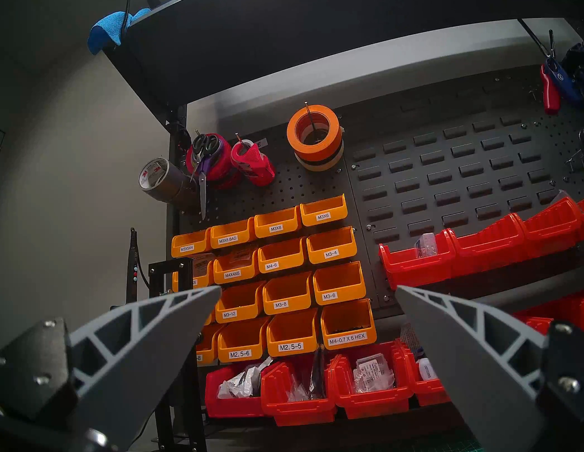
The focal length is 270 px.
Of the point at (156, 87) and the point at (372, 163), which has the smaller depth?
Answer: point at (372, 163)
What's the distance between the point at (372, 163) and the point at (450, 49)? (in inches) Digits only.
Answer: 21.7
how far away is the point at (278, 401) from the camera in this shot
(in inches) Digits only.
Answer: 14.9
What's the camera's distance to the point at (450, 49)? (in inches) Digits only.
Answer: 29.6
